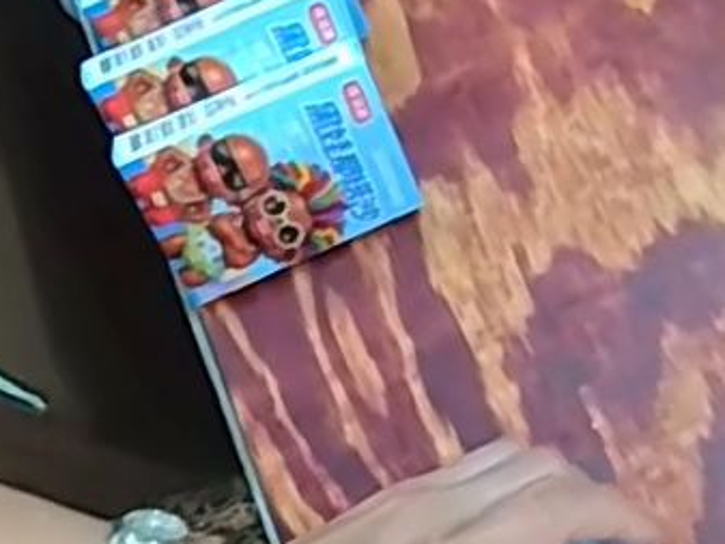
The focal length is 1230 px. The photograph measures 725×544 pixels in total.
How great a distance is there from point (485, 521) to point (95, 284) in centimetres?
38.7

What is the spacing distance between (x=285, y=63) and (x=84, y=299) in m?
0.29

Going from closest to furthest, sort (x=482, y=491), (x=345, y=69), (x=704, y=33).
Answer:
(x=482, y=491)
(x=345, y=69)
(x=704, y=33)

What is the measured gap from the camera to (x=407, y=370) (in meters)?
0.46

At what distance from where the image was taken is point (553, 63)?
0.48 m

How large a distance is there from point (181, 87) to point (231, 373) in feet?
0.36

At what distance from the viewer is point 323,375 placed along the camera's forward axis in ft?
1.51

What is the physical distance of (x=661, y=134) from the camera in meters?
0.47

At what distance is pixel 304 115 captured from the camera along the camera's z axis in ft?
1.39

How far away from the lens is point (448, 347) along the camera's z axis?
461 millimetres

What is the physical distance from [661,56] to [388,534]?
0.743ft

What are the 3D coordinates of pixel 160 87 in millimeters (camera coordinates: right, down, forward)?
(-70, -65, 431)

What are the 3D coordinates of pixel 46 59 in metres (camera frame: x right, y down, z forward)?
(-0.166, -0.113, 0.653)

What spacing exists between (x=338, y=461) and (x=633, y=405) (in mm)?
109

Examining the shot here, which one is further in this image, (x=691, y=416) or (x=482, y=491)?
(x=691, y=416)

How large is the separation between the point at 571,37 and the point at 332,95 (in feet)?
0.38

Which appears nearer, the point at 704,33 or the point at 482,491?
the point at 482,491

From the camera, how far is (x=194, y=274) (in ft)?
1.48

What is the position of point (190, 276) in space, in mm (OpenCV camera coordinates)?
(-62, 1, 450)

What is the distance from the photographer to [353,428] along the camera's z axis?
0.46 meters

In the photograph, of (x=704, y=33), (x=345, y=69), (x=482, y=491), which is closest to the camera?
(x=482, y=491)

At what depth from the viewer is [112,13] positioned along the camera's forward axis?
0.43 meters
